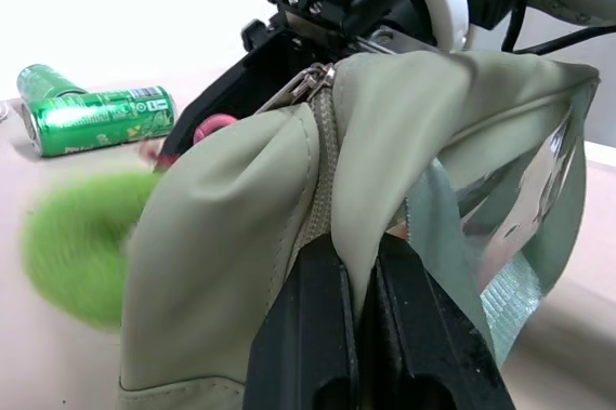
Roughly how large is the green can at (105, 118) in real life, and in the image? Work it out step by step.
True size ≈ 14.3 cm
Edge pixels: (27, 131), (173, 107)
Apparent size = √((173 − 27)² + (131 − 107)²) = 148 px
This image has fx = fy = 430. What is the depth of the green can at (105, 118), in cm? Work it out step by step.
Distance = focal length × true size ÷ apparent size = 430 × 14.3 ÷ 148 = 41.5 cm
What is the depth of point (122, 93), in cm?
44.8
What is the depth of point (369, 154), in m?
0.087
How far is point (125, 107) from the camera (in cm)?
43.9
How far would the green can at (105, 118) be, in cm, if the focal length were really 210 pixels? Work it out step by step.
Distance = focal length × true size ÷ apparent size = 210 × 14.3 ÷ 148 = 20.3 cm
